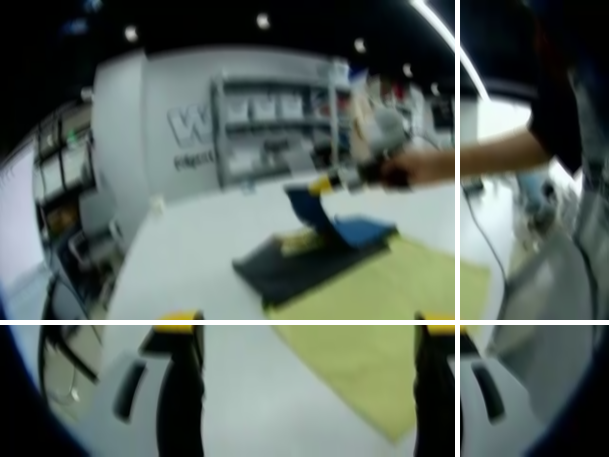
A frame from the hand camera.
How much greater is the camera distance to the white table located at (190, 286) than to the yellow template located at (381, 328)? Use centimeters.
Estimated 9.4 centimeters.
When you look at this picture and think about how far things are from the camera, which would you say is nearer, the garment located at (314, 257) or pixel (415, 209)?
The garment located at (314, 257).
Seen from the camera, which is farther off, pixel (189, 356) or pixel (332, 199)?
Pixel (332, 199) is further away.
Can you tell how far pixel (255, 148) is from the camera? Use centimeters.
Roughly 265.5 centimeters from the viewpoint.
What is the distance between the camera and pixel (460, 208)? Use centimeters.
62.5 centimeters from the camera.
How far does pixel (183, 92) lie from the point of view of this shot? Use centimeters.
About 180.0 centimeters from the camera.
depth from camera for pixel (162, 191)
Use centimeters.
Roughly 208.2 centimeters.
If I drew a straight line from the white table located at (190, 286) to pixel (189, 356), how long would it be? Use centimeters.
32.4 centimeters or so.
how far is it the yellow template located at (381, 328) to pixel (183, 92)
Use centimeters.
Looks like 298.9 centimeters.
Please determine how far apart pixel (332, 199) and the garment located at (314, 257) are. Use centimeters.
Looks like 41.2 centimeters.
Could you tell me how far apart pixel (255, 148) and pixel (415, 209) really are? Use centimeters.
Looks like 255.1 centimeters.
